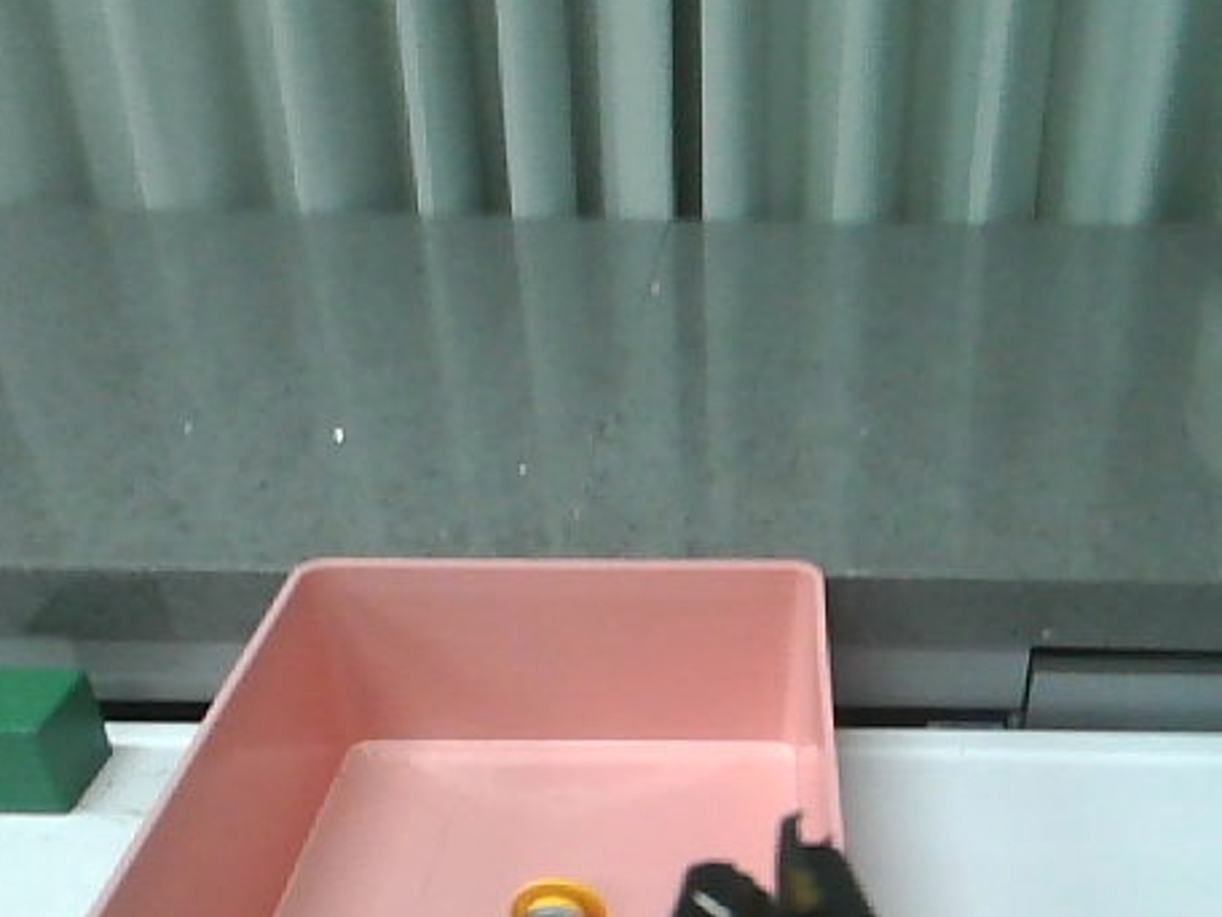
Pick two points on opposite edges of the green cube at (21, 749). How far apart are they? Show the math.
Physical span ≈ 6.5 cm
Opposite edges: (21, 668), (21, 811)
Span in pixels = 811 − 668 = 143 px
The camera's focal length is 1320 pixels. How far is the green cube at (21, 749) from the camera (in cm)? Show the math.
Depth = focal length × physical span ÷ span in pixels = 1320 × 6.5 ÷ 143 = 60.0 cm
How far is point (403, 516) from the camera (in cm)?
66.4
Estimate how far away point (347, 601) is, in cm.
60.6
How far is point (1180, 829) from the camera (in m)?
0.606
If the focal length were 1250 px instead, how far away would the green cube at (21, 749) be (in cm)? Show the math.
Depth = focal length × physical span ÷ span in pixels = 1250 × 6.5 ÷ 143 = 56.8 cm
